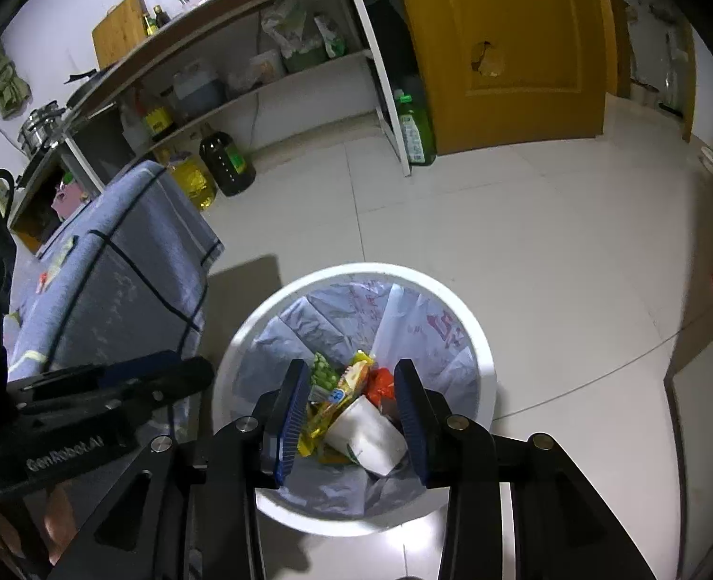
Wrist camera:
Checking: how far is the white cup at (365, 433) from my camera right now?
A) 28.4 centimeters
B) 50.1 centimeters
A) 28.4 centimeters
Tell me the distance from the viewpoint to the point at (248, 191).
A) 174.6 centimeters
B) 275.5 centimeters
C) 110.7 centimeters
C) 110.7 centimeters
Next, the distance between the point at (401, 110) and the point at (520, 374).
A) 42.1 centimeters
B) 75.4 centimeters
B) 75.4 centimeters
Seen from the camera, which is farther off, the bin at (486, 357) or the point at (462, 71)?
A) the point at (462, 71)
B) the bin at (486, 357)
A) the point at (462, 71)
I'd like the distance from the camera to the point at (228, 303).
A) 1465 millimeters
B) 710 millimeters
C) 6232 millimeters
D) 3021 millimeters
B) 710 millimeters
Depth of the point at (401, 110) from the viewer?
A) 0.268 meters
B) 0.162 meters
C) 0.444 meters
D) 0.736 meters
D) 0.736 meters
